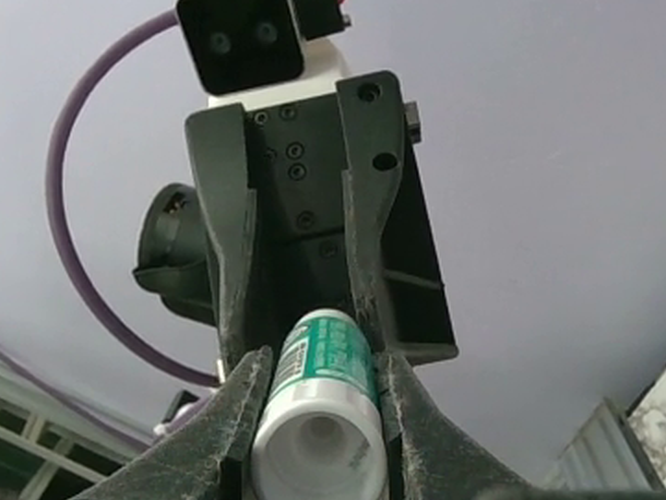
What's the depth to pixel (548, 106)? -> 70.2 centimeters
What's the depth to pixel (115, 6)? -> 70.6 centimeters
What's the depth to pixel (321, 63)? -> 28.6 centimeters
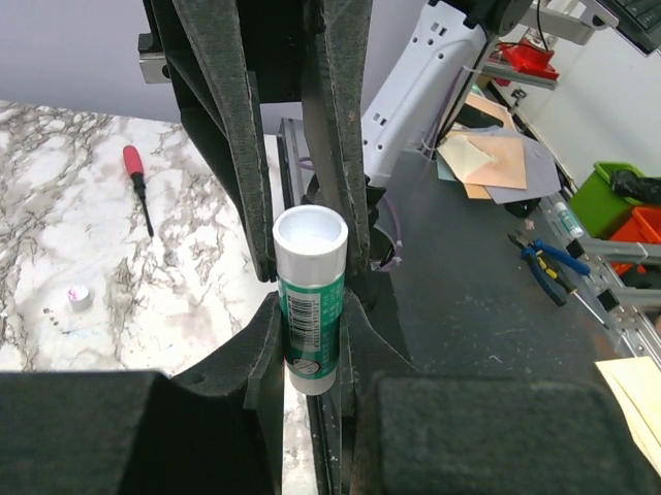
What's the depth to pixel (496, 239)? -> 71.1 centimeters
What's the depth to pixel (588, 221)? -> 209.9 centimeters
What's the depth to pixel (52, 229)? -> 49.3 centimeters
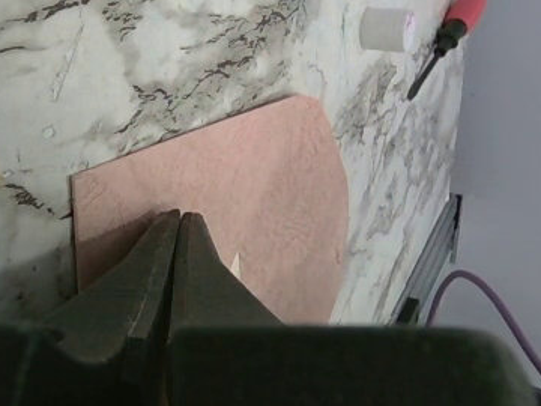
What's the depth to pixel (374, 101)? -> 32.2 centimeters
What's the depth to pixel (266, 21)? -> 18.5 centimeters
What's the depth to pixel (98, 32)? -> 11.5 centimeters
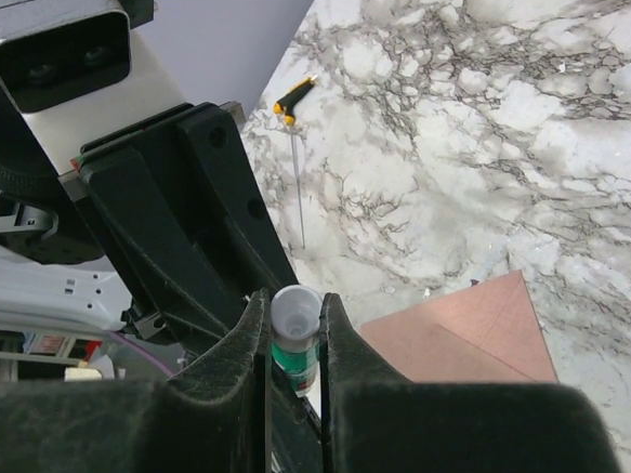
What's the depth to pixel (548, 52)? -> 36.9 centimeters
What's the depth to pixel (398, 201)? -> 44.5 centimeters
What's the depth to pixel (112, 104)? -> 16.6 centimeters
